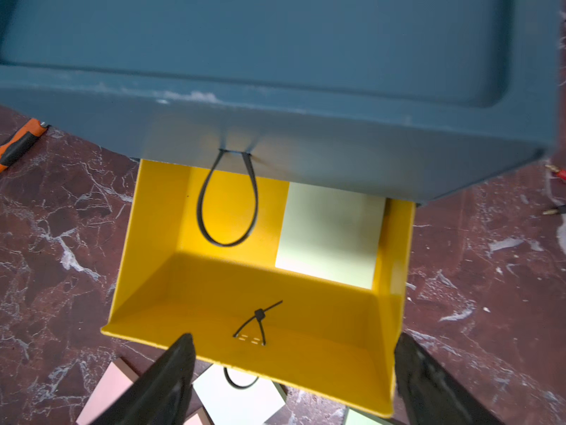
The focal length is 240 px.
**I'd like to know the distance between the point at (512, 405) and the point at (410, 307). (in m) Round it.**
about 0.12 m

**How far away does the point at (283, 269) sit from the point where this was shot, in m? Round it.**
about 0.20 m

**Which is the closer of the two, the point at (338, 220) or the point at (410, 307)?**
the point at (338, 220)

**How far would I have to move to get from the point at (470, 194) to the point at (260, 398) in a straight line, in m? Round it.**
about 0.31 m

